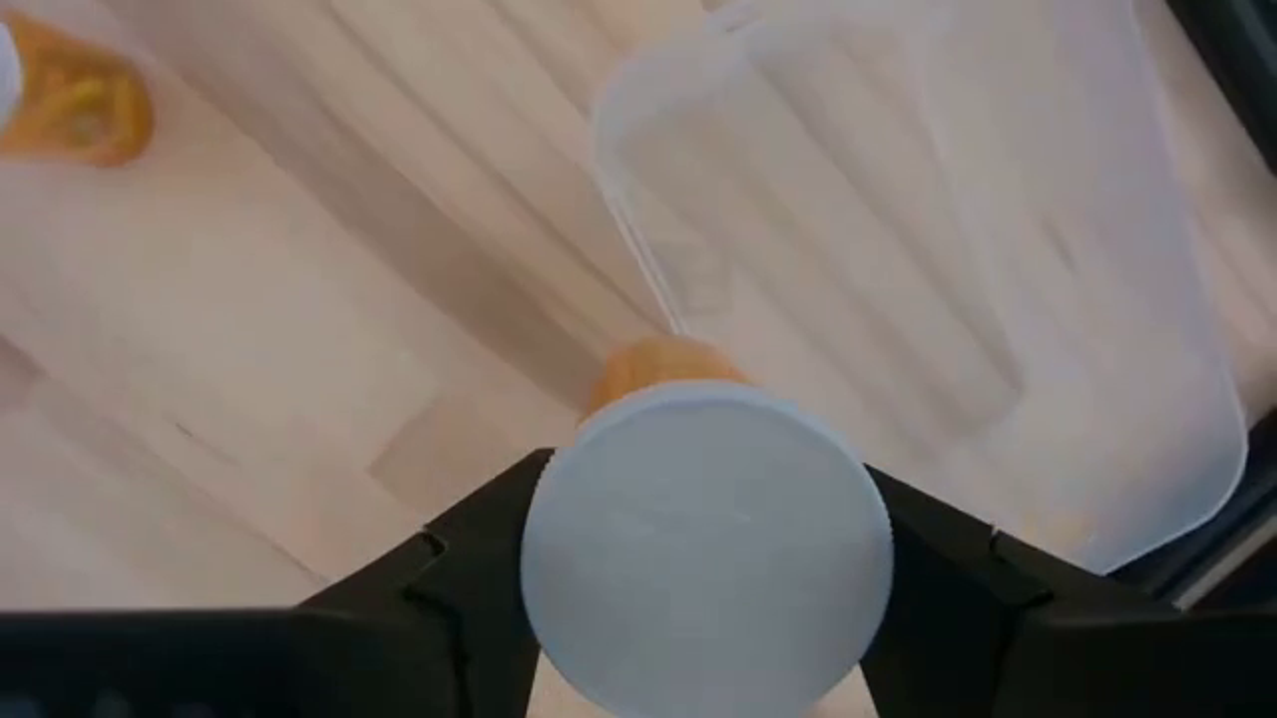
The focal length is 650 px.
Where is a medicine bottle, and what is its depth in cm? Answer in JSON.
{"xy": [703, 543], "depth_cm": 7.5}
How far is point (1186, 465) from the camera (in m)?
0.286
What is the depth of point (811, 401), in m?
0.260
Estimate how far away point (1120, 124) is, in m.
0.249
